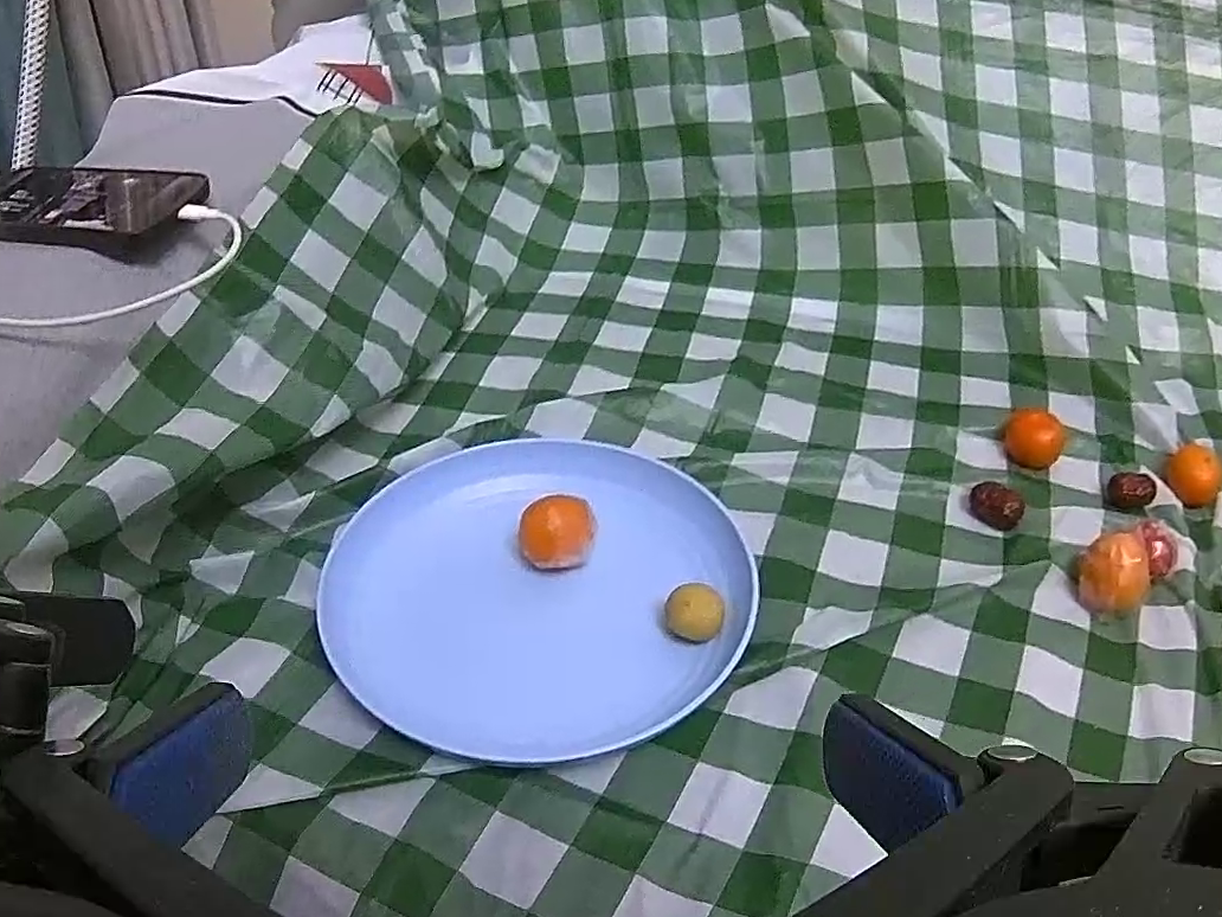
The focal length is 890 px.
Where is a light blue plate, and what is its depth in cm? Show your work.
Pixel: (429, 667)
Endpoints: (316, 602), (759, 602)
Size in the image = 759 - 316 = 443 px
Physical size ~ 19.6 cm
Distance = focal length * physical size / size in the image = 890 * 19.6 / 443 = 39.4 cm
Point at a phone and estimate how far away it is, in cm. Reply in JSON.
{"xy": [85, 202], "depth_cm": 42.5}
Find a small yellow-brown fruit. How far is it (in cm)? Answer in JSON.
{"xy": [695, 610], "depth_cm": 37.8}
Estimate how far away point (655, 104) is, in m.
0.632
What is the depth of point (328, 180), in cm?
53.0
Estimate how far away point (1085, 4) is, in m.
0.508
